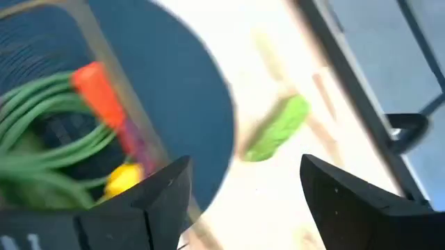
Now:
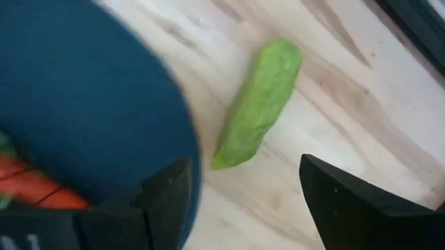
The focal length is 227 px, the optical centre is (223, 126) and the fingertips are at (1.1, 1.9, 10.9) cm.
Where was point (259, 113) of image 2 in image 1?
[280, 132]
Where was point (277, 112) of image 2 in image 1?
[289, 134]
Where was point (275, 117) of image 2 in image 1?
[288, 136]
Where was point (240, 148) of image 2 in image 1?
[263, 150]
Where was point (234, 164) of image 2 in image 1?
[257, 160]
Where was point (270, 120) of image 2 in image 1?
[285, 137]
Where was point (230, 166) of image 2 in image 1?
[254, 161]
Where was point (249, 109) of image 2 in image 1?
[274, 129]
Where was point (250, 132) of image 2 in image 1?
[272, 141]
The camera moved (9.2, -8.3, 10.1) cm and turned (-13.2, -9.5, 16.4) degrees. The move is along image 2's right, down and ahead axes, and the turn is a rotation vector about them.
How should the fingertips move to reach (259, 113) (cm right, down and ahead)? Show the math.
In image 1: (280, 132)
Lens distortion: small
Without the rotation = (280, 132) rotated by (13.2, 9.5, -16.4) degrees = (316, 55)
Shift in y = 55 - 113 = -58 px
Pixels from centre = 55 - 126 = -71 px
Depth = (focal length · move down - pixels from centre · move ahead) / shift = (227 · (-8.3) - (-71) · 10.1) / (-58) = (-1884.1 - (-717.1)) / (-58) = -1167 / (-58) = 20.1 cm
Right of the camera = (x - centre x) · depth / focal length = (259 - 223) · 20.1 / 227 = 3.2 cm
Down from the camera = (y - centre y) · depth / focal length = (113 - 126) · 20.1 / 227 = -1.2 cm
Offset = (right, down, depth) - fingertips = (3.2, -1.2, 20.1) - (1.1, 1.9, 10.9) = (2.1, -3.1, 9.2) cm
Between the fingers? no
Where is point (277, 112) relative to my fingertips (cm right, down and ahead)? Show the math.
In image 1: (289, 134)
Lens distortion: small
Without the rotation = (289, 134) rotated by (13.2, 9.5, -16.4) degrees = (326, 54)
Shift in y = 54 - 112 = -58 px
Pixels from centre = 54 - 126 = -72 px
Depth = (focal length · move down - pixels from centre · move ahead) / shift = (227 · (-8.3) - (-72) · 10.1) / (-58) = (-1884.1 - (-727.2)) / (-58) = -1156.9 / (-58) = 19.9 cm
Right of the camera = (x - centre x) · depth / focal length = (277 - 223) · 19.9 / 227 = 4.7 cm
Down from the camera = (y - centre y) · depth / focal length = (112 - 126) · 19.9 / 227 = -1.2 cm
Offset = (right, down, depth) - fingertips = (4.7, -1.2, 19.9) - (1.1, 1.9, 10.9) = (3.6, -3.1, 9.0) cm
Between the fingers? no
